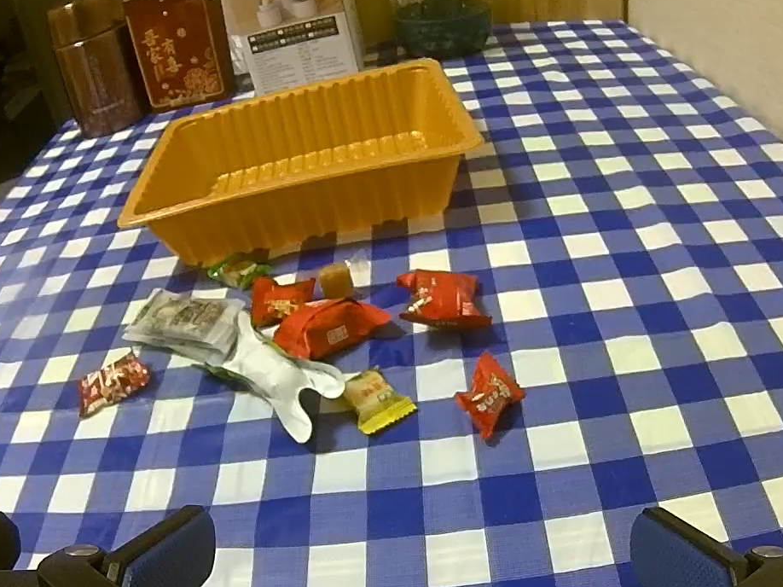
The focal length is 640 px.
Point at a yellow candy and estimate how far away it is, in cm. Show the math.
Pixel: (379, 401)
Opposite edges: (362, 372), (390, 425)
Apparent span = √((390 - 362)² + (425 - 372)²) = 60 px
True span ≈ 3.4 cm
Depth = focal length · true span / apparent span = 640 · 3.4 / 60 = 36.3 cm
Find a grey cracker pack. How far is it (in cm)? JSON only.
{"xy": [187, 320], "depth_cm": 39.9}
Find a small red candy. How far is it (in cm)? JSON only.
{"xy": [490, 397], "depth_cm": 32.1}
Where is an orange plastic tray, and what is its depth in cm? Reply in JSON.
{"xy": [289, 213], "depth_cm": 46.0}
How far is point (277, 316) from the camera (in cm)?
40.8
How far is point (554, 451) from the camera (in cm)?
31.1
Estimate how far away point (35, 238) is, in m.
0.57
